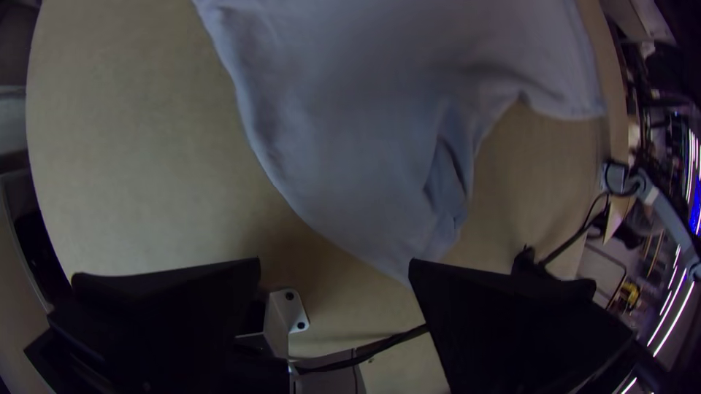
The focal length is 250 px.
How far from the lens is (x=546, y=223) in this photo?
260mm

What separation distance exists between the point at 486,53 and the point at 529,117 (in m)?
0.092

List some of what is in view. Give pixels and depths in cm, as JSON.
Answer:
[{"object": "shirt", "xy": [351, 130], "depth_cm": 18.8}]

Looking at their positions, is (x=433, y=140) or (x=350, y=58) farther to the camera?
(x=433, y=140)

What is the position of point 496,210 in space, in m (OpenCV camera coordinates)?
(0.177, 0.011, 0.235)

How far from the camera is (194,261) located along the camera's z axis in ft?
0.637

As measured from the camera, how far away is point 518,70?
0.660ft

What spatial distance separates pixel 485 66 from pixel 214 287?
0.277 meters

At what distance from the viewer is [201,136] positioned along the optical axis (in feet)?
0.562

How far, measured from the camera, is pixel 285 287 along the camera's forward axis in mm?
215

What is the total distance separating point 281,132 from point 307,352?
226 millimetres

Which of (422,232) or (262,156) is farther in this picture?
(422,232)

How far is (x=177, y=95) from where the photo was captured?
0.520ft

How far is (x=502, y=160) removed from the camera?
0.727 ft

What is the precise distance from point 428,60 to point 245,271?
8.17 inches

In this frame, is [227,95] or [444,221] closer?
[227,95]

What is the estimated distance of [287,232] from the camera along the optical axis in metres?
0.202

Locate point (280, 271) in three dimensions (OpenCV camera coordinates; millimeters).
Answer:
(-47, 62, 210)
